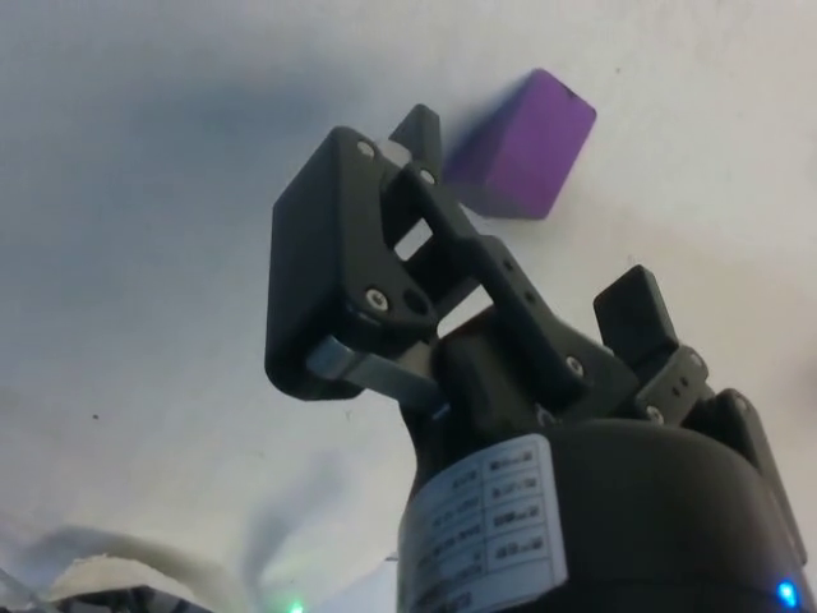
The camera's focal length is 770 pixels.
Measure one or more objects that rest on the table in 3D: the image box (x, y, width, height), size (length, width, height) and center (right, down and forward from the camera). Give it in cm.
- purple block: [444, 69, 152, 149]; [4.9, 2.9, 3.2]; [3.7, -5.0, 26.5] cm

